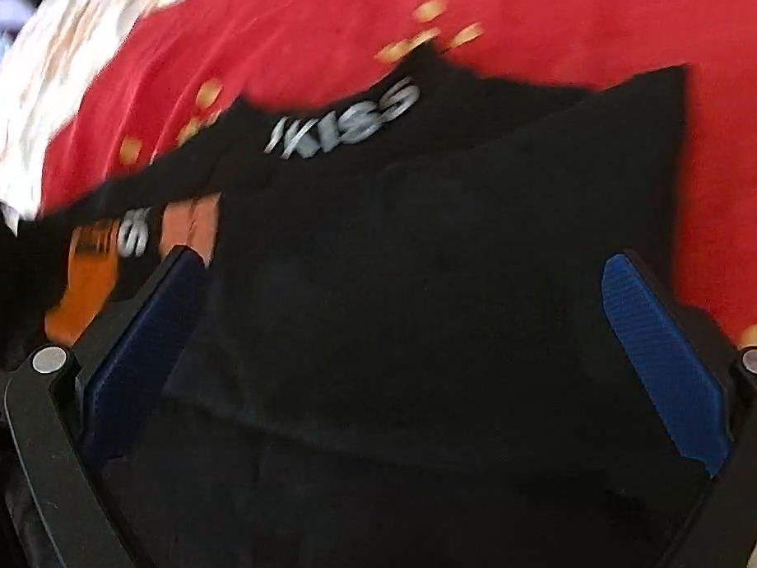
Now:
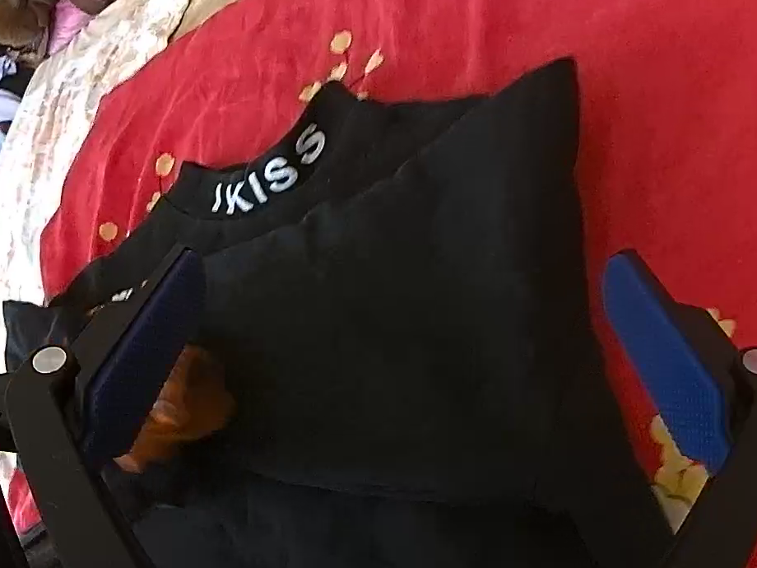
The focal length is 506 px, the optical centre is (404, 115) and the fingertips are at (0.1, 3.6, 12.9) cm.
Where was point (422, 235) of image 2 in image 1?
[515, 208]
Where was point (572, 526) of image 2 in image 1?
[644, 513]
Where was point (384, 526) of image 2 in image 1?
[422, 496]
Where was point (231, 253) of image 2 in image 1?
[285, 197]
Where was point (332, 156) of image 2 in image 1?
[419, 117]
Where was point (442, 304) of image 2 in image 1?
[529, 279]
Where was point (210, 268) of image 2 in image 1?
[256, 208]
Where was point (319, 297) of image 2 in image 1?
[390, 255]
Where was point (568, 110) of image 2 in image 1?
[677, 119]
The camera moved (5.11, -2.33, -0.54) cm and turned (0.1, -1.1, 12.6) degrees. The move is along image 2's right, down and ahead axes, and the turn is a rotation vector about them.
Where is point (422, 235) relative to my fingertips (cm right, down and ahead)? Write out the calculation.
Match in image 1: (515, 208)
Lens distortion: small
With the camera's turn undone = (515, 208) rotated by (-0.1, 1.1, -12.6) degrees = (543, 182)
Parallax in x = 543 - 422 = 121 px
Pixels from centre = 543 - 404 = 139 px
Depth = (focal length * move right - pixels from centre * move ahead) / parallax = (506 * 5.11 - 139 * (-0.54)) / 121 = (2585.66 - (-75.06)) / 121 = 2660.72 / 121 = 22.0 cm
Right of the camera = (x - centre x) * depth / focal length = (422 - 404) * 22.0 / 506 = 0.8 cm
Down from the camera = (y - centre y) * depth / focal length = (235 - 115) * 22.0 / 506 = 5.2 cm
From the fingertips = (right, down, depth) - fingertips = (0.8, 5.2, 22.0) - (0.1, 3.6, 12.9) = (0.7, 1.6, 9.1) cm
Between the fingers? no
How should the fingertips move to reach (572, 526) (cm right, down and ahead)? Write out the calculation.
Match in image 1: (644, 513)
Lens distortion: too large to triangulate
Depth by eye ≈ 11.6 cm
Right of the camera ≈ 5.4 cm
Down from the camera ≈ 13.3 cm
From the fingertips = (right, down, depth) - fingertips = (5.4, 13.3, 11.6) - (0.1, 3.6, 12.9) = (5.3, 9.7, -1.3) cm
Between the fingers? no
